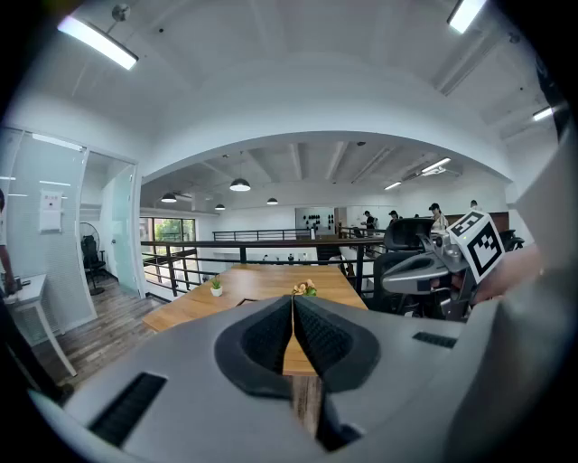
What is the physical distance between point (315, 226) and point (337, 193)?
180.8 centimetres

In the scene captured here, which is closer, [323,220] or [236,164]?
[236,164]

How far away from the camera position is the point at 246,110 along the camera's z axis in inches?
53.66

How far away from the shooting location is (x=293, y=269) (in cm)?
117.1

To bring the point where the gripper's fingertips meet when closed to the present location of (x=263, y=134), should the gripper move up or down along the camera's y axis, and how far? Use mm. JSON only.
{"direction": "up", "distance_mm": 1125}

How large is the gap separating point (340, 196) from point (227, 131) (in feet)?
17.892

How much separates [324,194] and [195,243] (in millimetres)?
5536

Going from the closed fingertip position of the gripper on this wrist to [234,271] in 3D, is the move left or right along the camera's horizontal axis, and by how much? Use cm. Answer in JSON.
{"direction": "left", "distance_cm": 48.2}

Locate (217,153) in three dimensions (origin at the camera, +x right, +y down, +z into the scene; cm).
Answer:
(-95.1, -100.8, 152.4)

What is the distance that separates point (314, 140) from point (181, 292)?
2.954m

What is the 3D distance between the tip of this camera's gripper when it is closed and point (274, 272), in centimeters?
102.8

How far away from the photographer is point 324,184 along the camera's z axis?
19.583 ft

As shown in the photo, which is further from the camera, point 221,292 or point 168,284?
point 168,284

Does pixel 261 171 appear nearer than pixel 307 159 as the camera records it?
No

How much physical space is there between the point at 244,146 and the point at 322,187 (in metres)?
5.048

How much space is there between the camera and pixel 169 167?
1592 mm

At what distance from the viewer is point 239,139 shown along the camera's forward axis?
1.363m

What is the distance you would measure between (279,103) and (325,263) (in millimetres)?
1947

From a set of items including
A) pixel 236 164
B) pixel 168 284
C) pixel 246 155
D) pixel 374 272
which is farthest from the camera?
pixel 236 164

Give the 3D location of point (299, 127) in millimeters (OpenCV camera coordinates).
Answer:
(103, -1108, 1273)

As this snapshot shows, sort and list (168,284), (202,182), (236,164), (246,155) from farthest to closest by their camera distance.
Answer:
(202,182)
(236,164)
(246,155)
(168,284)

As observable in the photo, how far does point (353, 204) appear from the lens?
228.10 inches

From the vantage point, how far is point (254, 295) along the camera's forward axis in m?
0.711

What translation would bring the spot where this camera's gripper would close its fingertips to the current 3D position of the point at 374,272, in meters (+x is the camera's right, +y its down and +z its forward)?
(0.431, 0.168, 0.516)

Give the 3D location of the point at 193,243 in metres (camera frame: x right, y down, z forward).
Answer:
(-1.249, 0.177, 1.554)

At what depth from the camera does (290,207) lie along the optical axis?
6.273 meters

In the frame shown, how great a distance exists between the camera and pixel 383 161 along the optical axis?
148.53 inches
